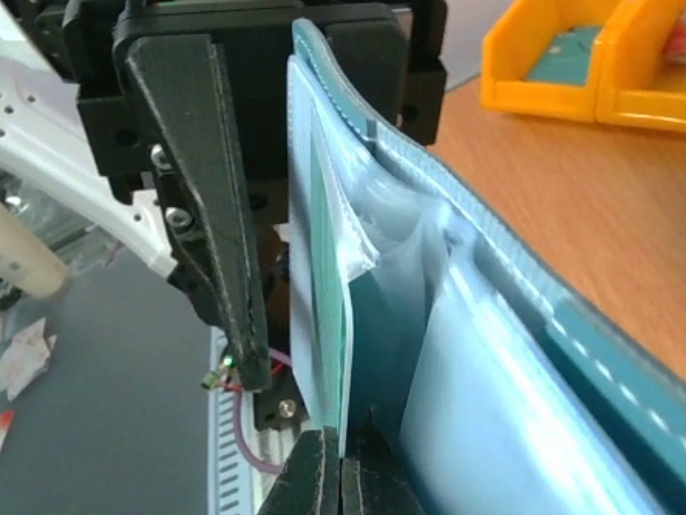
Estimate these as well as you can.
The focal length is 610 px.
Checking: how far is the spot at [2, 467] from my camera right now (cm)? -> 64.9 cm
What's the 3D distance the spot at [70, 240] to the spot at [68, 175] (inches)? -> 19.7 in
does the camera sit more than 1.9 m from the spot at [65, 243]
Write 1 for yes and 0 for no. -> 0
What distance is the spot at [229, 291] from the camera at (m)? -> 0.118 m
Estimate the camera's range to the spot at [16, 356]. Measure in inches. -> 29.8 in
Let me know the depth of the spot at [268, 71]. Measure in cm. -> 15.3 cm
